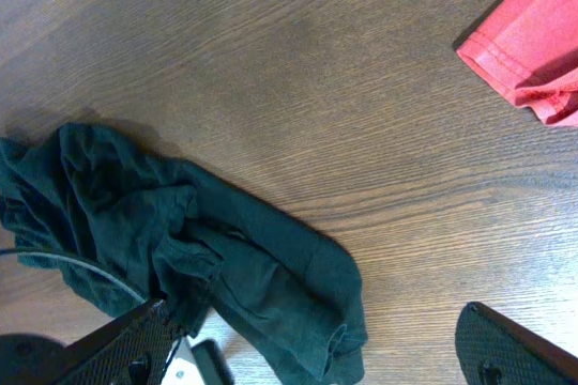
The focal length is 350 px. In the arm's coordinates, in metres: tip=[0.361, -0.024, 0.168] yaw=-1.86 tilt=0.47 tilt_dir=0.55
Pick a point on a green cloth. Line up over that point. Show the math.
Green cloth: at (127, 208)
Spot straight below the gripper: (399, 212)
Error right in the picture ≈ -0.257 m
Error up in the picture ≈ -0.012 m
Picture right, in the arm's axes = (cos(yaw), sin(yaw)) = (cos(-1.86), sin(-1.86)) = (-0.285, -0.958)
Picture up, in the arm's axes = (-sin(yaw), cos(yaw)) = (0.958, -0.285)
Move = error right * picture right + error up * picture up = -0.257 * (-0.285, -0.958) + (-0.012) * (0.958, -0.285) = (0.062, 0.250) m
New position = tip + move = (0.361, -0.024) + (0.062, 0.250) = (0.423, 0.226) m
Length of the move = sqrt(0.062^2 + 0.250^2) = 0.258 m
Lined up before the move (within 0.02 m)? 0.258 >= 0.02, so no
